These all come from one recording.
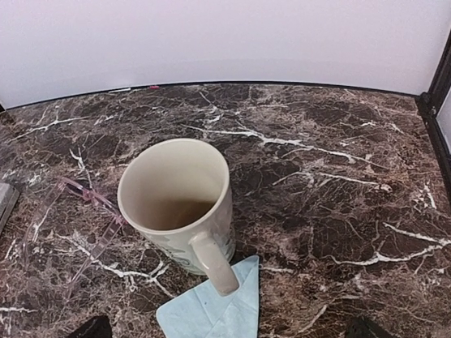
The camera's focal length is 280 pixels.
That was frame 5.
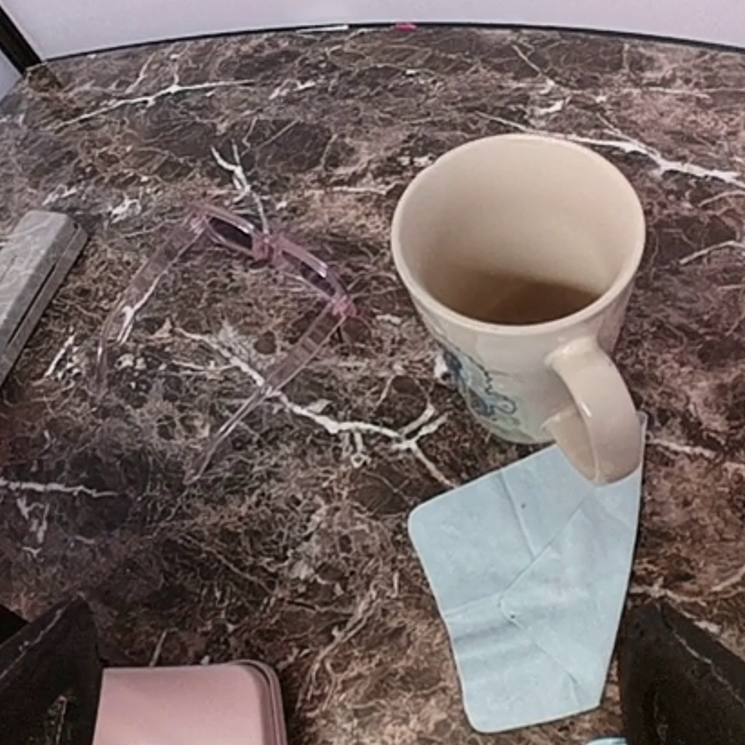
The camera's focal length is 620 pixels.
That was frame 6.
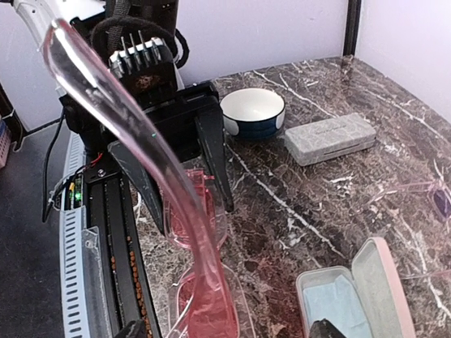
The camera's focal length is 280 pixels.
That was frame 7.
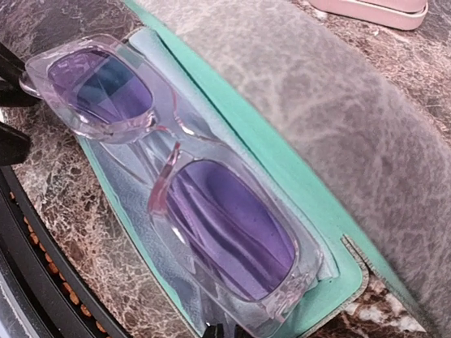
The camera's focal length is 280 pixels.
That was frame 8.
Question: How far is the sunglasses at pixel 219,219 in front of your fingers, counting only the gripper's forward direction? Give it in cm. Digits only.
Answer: 1.4

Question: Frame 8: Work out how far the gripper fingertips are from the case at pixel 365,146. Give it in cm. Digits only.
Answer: 8.7

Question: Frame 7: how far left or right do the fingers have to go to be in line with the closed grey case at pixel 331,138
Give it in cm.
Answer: 16.7 to the right

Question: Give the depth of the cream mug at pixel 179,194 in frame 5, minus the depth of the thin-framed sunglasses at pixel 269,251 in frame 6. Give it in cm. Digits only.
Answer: -14.5

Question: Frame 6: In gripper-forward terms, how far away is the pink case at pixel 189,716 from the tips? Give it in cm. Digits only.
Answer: 9.0

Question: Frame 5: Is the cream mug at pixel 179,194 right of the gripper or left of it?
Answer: left

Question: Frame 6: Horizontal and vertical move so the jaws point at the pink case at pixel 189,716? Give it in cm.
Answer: 8.3 to the left / 19.6 down

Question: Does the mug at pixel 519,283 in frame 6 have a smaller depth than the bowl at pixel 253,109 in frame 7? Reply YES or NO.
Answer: YES

